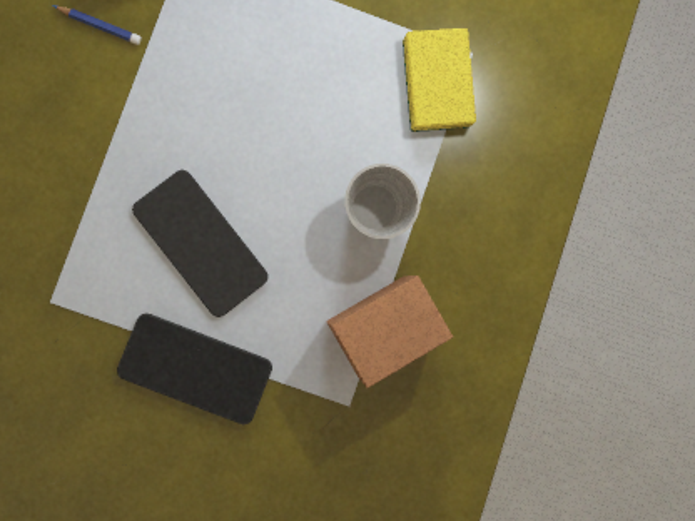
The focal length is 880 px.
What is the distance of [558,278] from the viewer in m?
1.880

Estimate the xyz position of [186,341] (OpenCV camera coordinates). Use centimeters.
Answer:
(-16.3, 8.2, 90.1)

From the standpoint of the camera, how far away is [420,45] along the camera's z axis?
0.903 meters

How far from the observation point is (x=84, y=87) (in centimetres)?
90.9

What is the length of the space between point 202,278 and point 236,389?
119mm

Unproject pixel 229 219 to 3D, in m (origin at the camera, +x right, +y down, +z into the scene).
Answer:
(-0.122, -0.042, 0.915)

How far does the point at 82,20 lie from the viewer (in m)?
0.903

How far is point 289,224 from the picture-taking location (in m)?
0.919

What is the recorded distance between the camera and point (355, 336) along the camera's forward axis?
822 millimetres

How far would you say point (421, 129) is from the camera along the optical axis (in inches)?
36.17

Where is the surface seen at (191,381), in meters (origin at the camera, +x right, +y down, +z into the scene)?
(-0.158, 0.122, 0.900)

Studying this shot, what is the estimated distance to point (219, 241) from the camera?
90.5cm

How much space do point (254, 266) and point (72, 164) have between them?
214mm

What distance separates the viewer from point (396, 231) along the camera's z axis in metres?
0.862
